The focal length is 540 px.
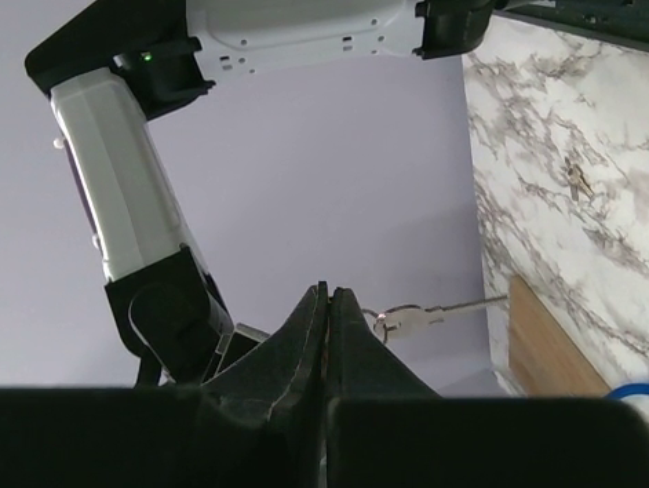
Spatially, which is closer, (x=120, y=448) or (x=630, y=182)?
(x=120, y=448)

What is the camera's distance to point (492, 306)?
3.190 feet

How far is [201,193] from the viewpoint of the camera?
32.84 inches

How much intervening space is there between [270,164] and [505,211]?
361 millimetres

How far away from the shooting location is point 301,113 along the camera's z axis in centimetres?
80.7

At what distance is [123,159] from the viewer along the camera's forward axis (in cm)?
38.8

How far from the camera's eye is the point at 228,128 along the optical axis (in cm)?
79.6

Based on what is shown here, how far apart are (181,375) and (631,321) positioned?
0.463 m

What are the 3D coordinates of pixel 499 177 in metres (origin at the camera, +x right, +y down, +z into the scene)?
(0.253, -0.096, 0.764)

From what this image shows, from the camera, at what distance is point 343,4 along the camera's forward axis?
0.432m

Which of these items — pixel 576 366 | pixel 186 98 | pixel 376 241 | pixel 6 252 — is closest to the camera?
pixel 186 98

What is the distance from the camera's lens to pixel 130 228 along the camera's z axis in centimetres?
36.7

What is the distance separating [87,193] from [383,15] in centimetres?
26.7

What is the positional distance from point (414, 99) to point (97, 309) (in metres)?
0.603

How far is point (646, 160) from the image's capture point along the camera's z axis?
1.466ft

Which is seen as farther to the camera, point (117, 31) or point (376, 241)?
point (376, 241)

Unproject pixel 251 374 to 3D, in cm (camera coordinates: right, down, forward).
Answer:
(-1.2, 2.1, 8.8)
